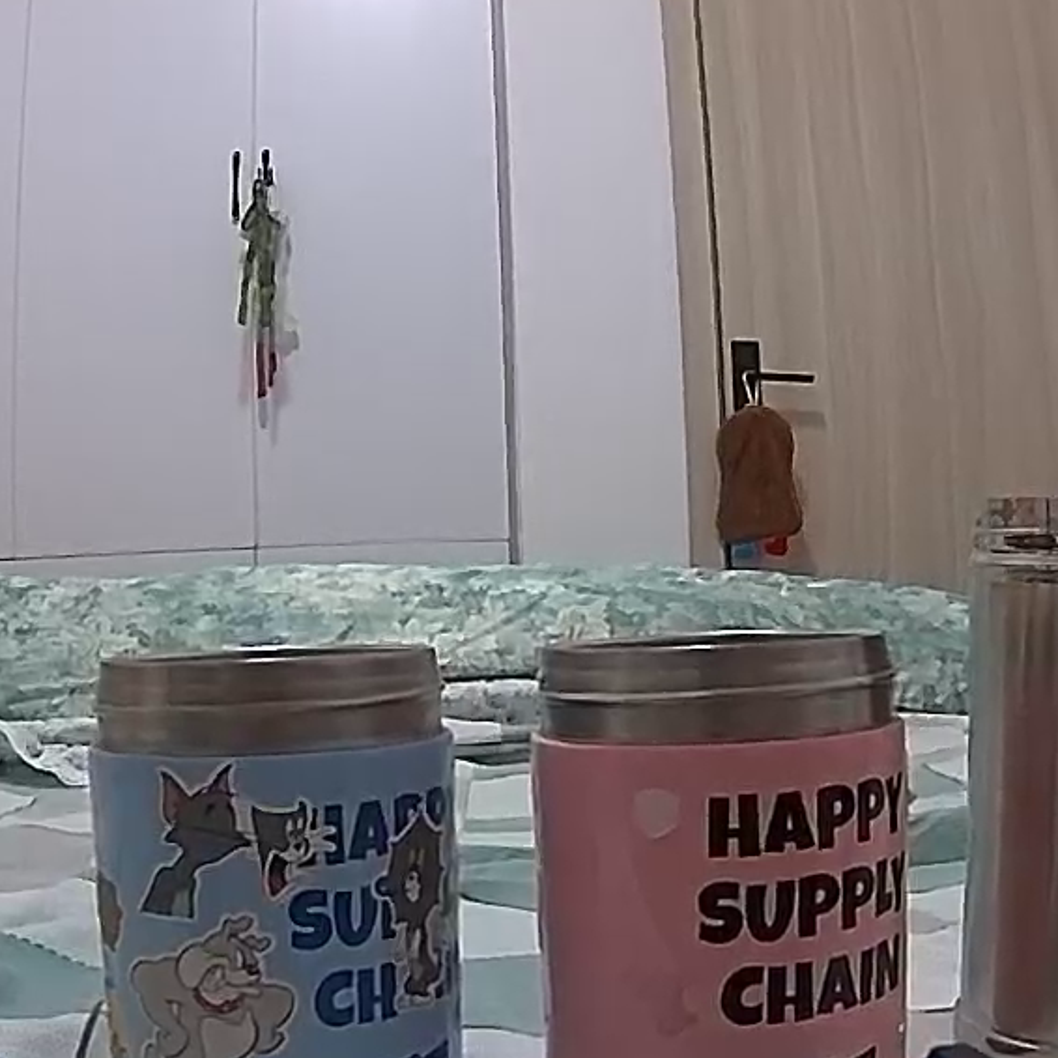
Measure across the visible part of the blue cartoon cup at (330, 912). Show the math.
Physical size ≈ 7.7 cm
Edges: (99, 920), (456, 909)
Size in pixels = √((456 − 99)² + (920 − 909)²) = 357 px
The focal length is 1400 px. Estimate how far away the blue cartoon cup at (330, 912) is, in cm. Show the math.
Depth = focal length × physical size ÷ size in pixels = 1400 × 7.7 ÷ 357 = 30.2 cm
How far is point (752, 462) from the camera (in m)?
2.33
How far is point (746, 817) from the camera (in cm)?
26.5
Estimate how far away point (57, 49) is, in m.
2.28
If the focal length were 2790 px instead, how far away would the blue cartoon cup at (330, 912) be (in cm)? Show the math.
Depth = focal length × physical size ÷ size in pixels = 2790 × 7.7 ÷ 357 = 60.2 cm
